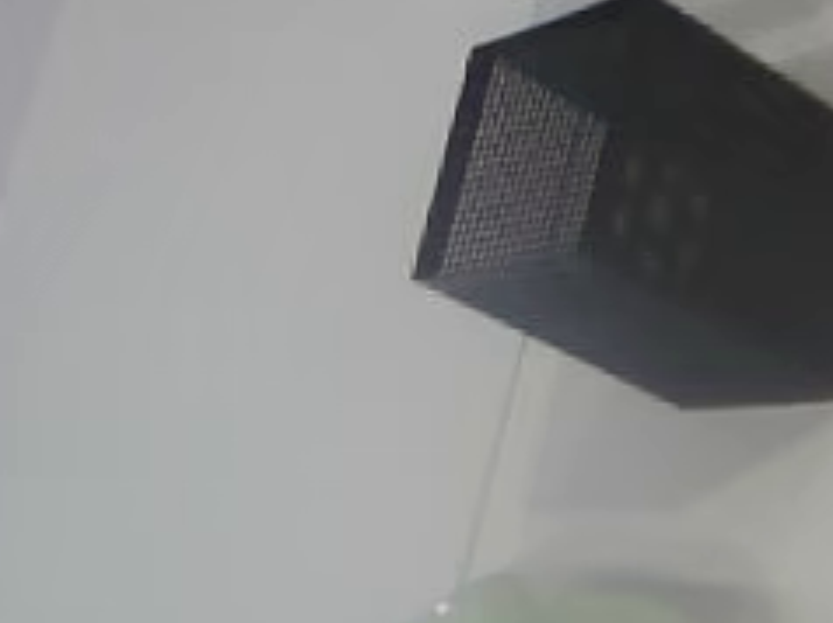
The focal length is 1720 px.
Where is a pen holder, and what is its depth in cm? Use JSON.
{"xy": [659, 204], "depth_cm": 42.8}
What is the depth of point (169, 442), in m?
0.812
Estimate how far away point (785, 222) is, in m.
0.454
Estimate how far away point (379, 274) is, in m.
0.706
